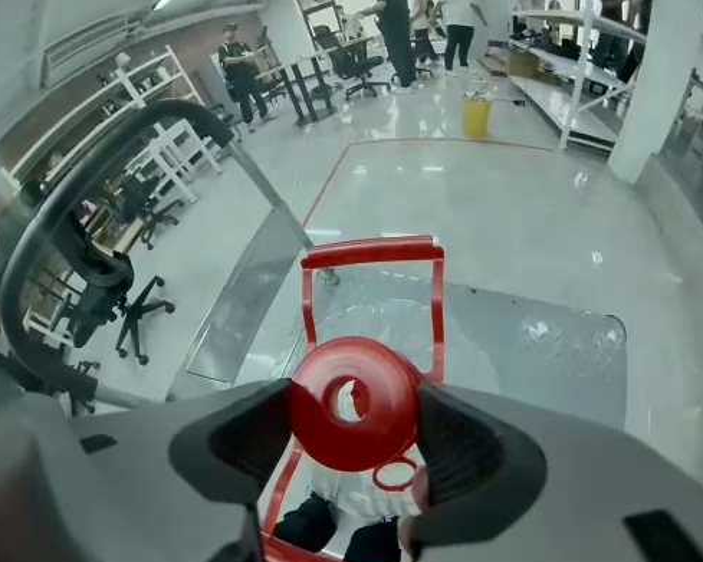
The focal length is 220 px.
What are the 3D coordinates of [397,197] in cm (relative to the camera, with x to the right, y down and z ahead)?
(26.1, -47.7, 117.8)

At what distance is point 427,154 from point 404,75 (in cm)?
210.4

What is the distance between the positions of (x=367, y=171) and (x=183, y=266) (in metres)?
1.518

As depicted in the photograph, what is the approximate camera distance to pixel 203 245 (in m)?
1.487

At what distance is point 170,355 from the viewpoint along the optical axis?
3.377ft

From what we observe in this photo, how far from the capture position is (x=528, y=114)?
1424mm

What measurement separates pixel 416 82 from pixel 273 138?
2208mm

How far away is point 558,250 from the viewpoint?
76.5 cm

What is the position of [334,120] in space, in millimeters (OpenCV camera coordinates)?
(-208, -1825, 2130)

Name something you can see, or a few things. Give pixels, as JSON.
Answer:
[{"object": "red cap", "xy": [354, 403]}]

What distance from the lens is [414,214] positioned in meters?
1.076

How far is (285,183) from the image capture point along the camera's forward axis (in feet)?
5.199

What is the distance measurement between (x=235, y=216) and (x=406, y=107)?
2.048 m

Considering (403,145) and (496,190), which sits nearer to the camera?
(496,190)

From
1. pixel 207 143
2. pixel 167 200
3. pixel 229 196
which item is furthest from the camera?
pixel 207 143

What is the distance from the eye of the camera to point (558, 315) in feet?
1.598

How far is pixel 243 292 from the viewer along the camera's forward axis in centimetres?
42.2

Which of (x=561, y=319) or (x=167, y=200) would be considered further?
(x=167, y=200)
